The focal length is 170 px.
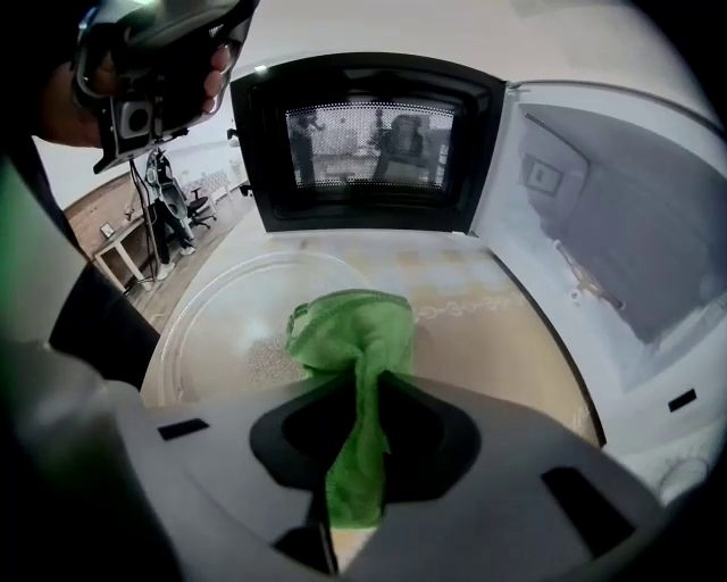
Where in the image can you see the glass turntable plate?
[222, 335]

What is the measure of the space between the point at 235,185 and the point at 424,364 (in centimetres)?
506.1

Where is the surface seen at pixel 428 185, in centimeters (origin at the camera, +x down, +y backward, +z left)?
(-15.3, -22.2, -9.3)

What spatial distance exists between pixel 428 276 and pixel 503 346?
11.4 cm

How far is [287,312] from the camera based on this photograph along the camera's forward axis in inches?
6.63

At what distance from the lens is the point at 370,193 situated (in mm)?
231

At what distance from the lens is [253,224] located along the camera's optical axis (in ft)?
1.05

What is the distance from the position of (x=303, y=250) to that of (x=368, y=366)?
0.20 m

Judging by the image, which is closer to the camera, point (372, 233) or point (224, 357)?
point (224, 357)

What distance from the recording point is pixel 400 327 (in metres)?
0.12

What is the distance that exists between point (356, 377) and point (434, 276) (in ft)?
0.51

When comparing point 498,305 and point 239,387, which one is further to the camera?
point 498,305

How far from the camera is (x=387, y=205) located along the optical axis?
233mm

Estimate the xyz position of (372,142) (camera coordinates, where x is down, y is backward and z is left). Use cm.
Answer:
(-19.2, -18.4, -0.8)

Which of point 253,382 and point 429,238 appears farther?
point 429,238

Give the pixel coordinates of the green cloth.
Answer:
(347, 331)

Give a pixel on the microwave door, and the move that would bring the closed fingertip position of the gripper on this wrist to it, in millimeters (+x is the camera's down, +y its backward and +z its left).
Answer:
[369, 142], offset (-245, -78, -12)

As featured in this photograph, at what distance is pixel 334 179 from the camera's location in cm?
21.8

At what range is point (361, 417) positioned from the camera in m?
0.10

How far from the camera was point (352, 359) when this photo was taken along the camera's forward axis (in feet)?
0.35
